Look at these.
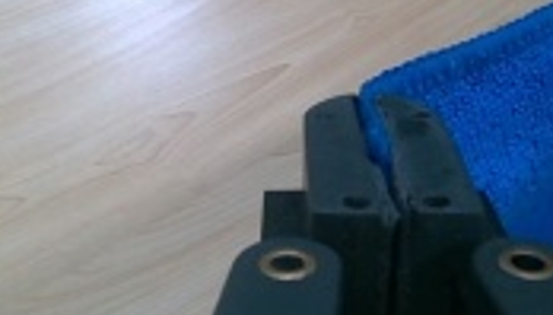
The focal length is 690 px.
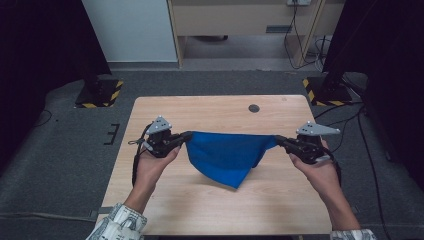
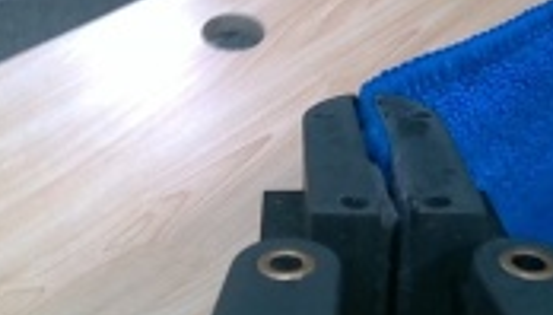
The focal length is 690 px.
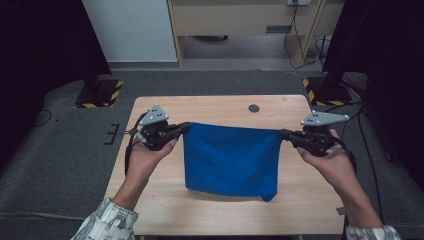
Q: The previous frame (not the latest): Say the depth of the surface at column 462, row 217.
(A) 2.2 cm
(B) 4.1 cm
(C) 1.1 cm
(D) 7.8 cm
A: (D) 7.8 cm
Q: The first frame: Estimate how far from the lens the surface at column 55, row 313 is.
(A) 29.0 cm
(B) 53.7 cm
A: (A) 29.0 cm
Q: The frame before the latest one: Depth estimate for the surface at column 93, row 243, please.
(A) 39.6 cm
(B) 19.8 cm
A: (A) 39.6 cm
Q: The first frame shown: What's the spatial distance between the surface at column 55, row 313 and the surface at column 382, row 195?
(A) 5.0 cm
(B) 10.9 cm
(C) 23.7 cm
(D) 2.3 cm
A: (C) 23.7 cm
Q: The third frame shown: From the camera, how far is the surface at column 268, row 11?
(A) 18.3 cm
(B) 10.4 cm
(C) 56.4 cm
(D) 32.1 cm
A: (C) 56.4 cm
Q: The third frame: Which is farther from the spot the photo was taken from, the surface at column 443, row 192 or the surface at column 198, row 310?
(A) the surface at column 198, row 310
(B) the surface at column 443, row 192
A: (A) the surface at column 198, row 310
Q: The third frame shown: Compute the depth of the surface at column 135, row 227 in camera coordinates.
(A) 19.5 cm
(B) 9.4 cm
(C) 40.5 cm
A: (C) 40.5 cm
